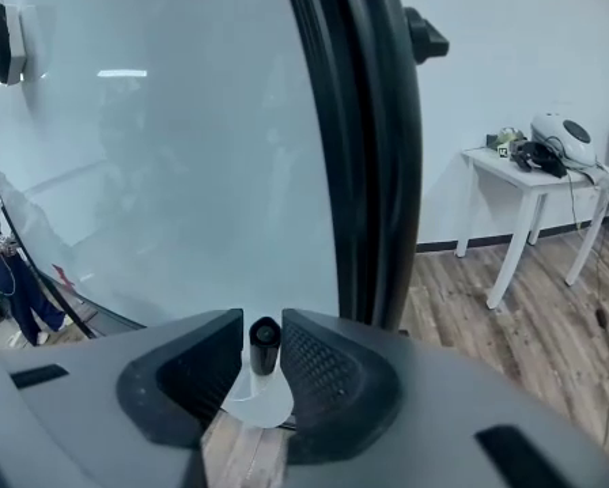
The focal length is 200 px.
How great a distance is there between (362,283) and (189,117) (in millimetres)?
144

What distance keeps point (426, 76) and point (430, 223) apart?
3.269 ft

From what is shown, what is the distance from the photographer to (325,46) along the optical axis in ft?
0.20

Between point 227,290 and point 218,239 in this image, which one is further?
point 227,290

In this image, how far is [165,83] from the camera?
76 mm

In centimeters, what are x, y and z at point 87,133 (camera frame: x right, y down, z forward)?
(-17.7, -8.7, 9.4)

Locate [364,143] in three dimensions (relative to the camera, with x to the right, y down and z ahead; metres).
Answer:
(0.028, -0.042, 0.083)

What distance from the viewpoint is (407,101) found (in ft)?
0.21

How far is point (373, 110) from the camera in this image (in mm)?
72

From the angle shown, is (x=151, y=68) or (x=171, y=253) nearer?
(x=151, y=68)

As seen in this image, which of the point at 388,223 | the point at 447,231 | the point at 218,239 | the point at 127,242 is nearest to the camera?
the point at 388,223

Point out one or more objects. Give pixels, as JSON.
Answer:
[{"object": "white table", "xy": [534, 176]}, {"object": "small white holder", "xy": [253, 398]}, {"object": "black marker", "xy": [265, 341]}]

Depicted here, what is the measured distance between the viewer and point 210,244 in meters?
0.14

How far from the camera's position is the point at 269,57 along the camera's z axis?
0.07 meters

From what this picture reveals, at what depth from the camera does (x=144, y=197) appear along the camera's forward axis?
123 millimetres

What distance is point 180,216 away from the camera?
0.13 metres

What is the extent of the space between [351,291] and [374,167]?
0.273 ft

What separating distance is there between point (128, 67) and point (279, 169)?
0.12m
